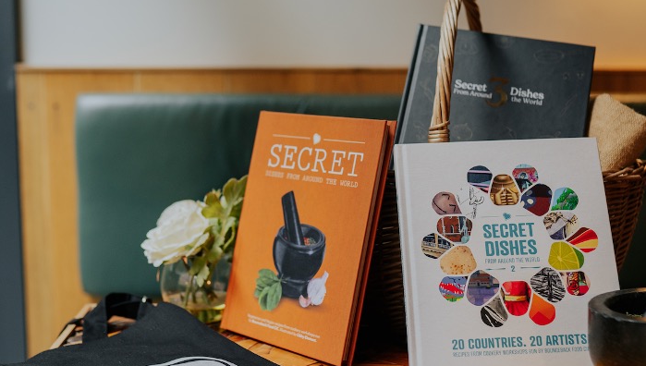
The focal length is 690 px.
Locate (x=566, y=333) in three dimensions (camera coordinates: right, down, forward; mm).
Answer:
(267, 164, 756)

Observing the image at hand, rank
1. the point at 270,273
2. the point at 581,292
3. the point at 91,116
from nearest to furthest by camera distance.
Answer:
1. the point at 581,292
2. the point at 270,273
3. the point at 91,116

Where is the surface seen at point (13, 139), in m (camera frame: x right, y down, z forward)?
(-0.72, -0.10, 1.61)

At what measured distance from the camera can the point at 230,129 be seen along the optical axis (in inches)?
57.7

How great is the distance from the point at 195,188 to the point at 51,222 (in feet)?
1.32

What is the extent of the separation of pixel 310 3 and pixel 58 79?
1.96ft

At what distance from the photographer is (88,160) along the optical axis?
57.9 inches

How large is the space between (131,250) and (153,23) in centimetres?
52

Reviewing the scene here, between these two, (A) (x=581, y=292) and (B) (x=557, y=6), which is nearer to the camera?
(A) (x=581, y=292)

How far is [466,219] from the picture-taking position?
2.58ft

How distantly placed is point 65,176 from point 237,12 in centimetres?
55

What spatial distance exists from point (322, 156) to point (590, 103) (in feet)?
1.46

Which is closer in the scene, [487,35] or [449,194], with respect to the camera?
[449,194]

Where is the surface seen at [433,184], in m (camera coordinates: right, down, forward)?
(0.13, 0.00, 0.79)

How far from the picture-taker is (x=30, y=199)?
5.31 ft

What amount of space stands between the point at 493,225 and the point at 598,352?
0.64 ft

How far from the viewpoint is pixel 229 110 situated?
1.46 meters

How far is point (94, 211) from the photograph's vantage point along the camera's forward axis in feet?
4.84

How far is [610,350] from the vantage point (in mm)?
624

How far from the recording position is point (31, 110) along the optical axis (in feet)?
5.25

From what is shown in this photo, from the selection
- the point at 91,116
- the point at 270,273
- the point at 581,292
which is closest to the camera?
the point at 581,292

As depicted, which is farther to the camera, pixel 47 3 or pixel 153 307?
pixel 47 3

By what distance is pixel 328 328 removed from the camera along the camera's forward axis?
2.77 feet
